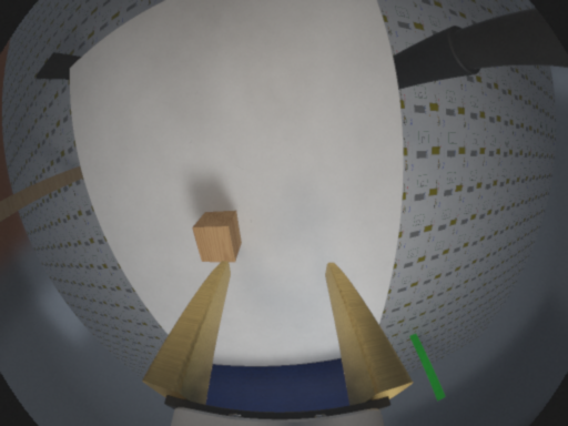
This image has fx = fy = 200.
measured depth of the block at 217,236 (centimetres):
23.8
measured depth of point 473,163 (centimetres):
110.5
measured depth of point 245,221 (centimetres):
28.5
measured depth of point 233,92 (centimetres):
21.5
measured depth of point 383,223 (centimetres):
28.8
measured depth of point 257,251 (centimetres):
30.5
